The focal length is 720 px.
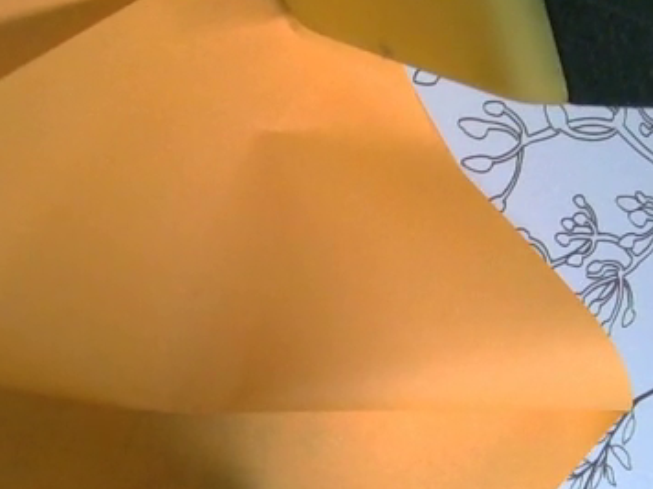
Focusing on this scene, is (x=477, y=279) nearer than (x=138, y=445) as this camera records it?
No

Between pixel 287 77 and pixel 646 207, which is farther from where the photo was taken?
pixel 646 207

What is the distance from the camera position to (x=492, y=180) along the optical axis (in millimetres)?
115

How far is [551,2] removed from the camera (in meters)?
0.064

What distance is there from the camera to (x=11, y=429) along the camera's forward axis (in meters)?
0.076

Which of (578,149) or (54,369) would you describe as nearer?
(54,369)

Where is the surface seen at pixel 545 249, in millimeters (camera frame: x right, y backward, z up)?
(35, -122, -1)

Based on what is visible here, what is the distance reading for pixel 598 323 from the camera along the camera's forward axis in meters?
0.128

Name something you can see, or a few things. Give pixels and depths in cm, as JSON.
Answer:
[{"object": "paper", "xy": [123, 244], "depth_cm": 8.4}]

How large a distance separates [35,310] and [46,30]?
0.105 ft

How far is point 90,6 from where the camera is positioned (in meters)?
0.083

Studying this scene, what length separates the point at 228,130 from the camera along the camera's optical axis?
0.092 meters

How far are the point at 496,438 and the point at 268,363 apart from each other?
43mm

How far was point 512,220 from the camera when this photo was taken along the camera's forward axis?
11.8 cm

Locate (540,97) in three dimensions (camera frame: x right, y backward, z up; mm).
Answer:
(19, -70, 13)

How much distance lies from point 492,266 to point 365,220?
0.077ft

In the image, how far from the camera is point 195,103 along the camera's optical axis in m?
0.089
